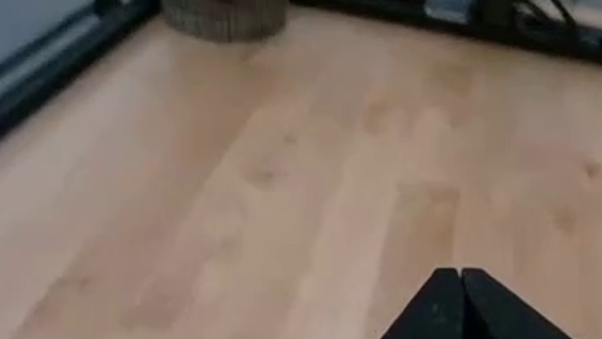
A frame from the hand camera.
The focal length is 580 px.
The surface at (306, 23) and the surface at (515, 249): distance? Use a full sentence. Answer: The distance from the surface at (306, 23) to the surface at (515, 249) is 0.383 meters.
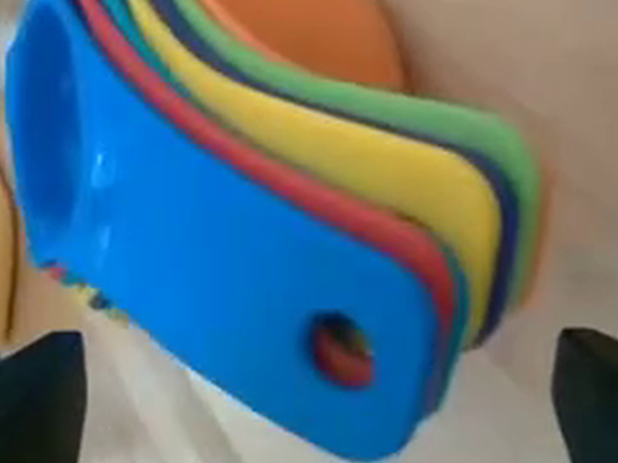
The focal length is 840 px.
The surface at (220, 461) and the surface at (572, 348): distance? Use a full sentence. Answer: The distance from the surface at (220, 461) to the surface at (572, 348) is 0.188 meters.
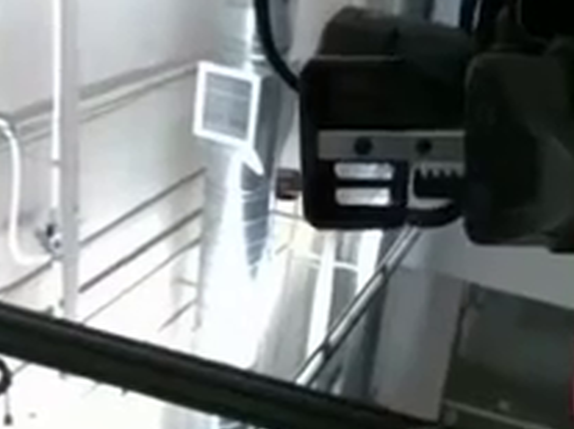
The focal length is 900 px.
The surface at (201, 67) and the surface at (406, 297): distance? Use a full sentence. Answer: The distance from the surface at (201, 67) to the surface at (406, 297) is 1.817 meters.
